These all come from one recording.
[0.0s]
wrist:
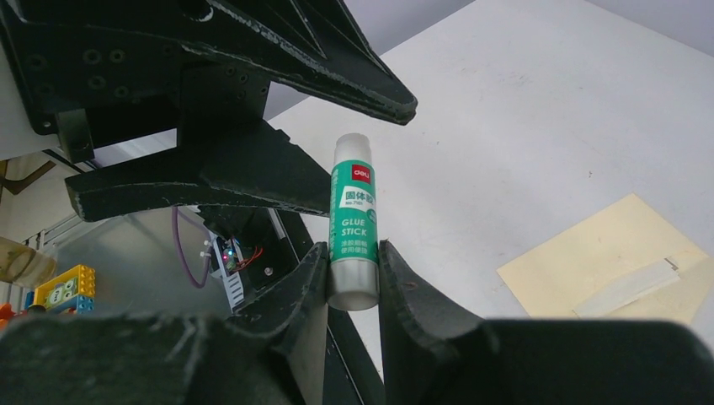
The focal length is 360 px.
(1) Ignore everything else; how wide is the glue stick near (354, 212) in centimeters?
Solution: 1.8 centimetres.
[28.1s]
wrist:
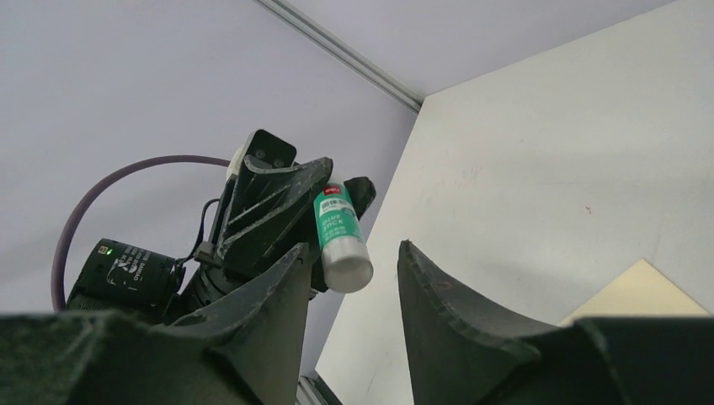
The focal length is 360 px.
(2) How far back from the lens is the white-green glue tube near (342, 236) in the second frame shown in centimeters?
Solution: 15.1 centimetres.
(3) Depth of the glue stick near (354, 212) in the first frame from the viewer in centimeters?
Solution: 13.7 centimetres.
